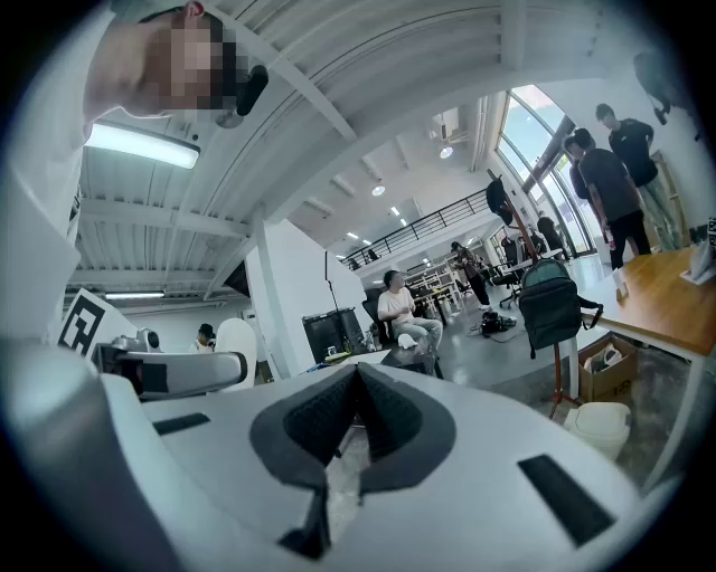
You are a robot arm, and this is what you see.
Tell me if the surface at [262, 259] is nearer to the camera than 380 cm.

Yes

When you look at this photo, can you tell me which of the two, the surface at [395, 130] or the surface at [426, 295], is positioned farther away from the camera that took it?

surface at [426, 295]

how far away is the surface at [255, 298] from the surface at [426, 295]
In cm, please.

307

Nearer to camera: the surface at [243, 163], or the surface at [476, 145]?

surface at [243, 163]

